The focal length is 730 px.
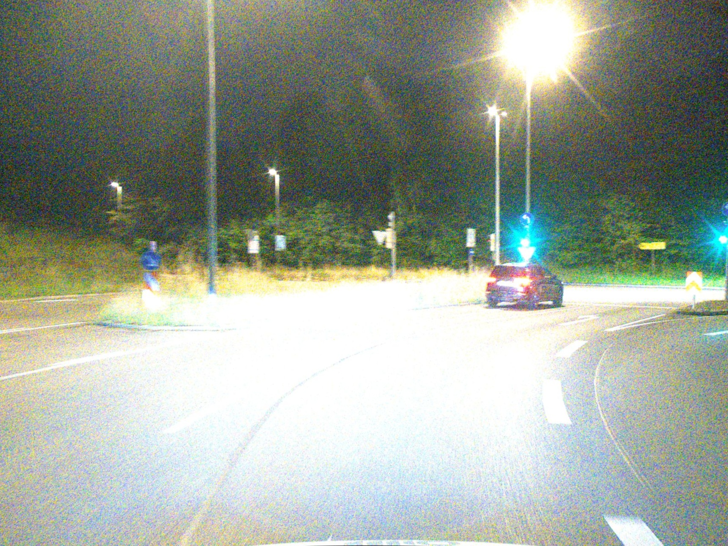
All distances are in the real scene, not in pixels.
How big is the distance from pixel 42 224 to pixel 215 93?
23.9 meters

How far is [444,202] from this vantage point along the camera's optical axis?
6868cm

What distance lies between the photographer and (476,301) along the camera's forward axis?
27.7 meters

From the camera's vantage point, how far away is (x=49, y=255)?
31.1 m

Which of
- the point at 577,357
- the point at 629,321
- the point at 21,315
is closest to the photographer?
the point at 577,357

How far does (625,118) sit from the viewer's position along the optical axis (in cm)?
6059

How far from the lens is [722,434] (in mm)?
7206

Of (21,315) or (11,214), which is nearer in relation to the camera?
(21,315)

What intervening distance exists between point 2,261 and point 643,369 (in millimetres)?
24140

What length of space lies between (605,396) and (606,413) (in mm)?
1181

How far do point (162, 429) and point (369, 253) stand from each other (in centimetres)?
6609

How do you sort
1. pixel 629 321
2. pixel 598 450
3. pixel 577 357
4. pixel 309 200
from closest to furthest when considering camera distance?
1. pixel 598 450
2. pixel 577 357
3. pixel 629 321
4. pixel 309 200

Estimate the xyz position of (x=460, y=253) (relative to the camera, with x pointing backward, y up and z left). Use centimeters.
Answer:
(-6723, 170, -882)

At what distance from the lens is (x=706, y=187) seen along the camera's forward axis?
192 feet

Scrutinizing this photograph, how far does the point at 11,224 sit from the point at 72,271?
3601 mm

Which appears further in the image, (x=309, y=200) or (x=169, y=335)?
(x=309, y=200)

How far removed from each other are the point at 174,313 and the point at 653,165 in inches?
2022

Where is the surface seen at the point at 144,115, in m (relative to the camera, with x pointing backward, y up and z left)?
(-15.85, 3.24, 4.73)

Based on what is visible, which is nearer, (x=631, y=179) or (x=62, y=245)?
(x=62, y=245)

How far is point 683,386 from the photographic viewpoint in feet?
33.2

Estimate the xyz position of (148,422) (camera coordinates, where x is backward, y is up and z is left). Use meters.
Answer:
(-6.93, -1.34, 2.03)

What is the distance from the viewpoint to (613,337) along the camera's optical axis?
1674 cm

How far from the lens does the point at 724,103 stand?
5663 cm
